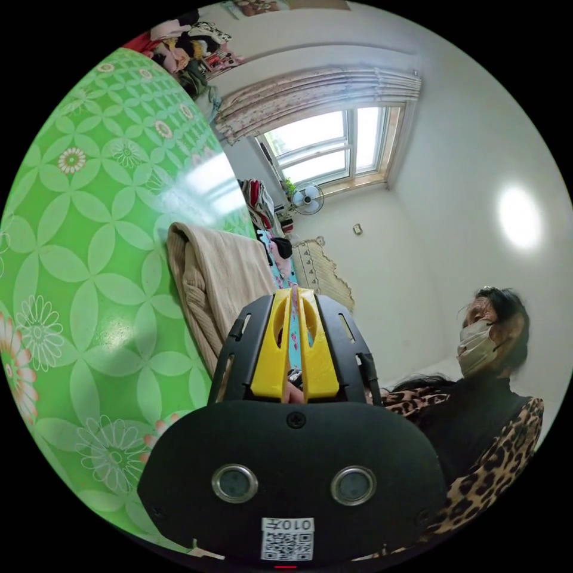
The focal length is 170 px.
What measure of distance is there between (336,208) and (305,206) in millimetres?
1071

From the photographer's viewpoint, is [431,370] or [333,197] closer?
[431,370]

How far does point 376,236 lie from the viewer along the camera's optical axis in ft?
10.318

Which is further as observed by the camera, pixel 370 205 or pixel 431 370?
pixel 370 205

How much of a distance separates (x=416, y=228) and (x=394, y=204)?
78.2cm

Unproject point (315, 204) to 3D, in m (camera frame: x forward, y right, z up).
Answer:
(2.725, 0.465, 1.552)

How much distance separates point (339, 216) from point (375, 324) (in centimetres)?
238.1

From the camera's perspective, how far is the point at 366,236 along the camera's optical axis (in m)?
3.198

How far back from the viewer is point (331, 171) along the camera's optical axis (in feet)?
10.425

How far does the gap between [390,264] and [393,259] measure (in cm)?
12.2

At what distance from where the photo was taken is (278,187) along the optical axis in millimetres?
2852

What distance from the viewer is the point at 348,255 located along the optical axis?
3.232m

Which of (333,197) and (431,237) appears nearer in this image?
(431,237)

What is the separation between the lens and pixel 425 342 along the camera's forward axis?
262.0 cm

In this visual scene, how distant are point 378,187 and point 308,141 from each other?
1.981 metres

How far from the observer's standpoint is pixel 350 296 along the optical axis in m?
3.019

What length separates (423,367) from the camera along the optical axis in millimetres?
2561

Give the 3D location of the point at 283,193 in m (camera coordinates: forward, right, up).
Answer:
(2.966, -0.105, 1.939)

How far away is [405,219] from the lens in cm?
302.3

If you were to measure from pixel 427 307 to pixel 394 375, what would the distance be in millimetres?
1506

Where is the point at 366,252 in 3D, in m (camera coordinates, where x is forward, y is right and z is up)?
(3.151, 1.576, 0.811)
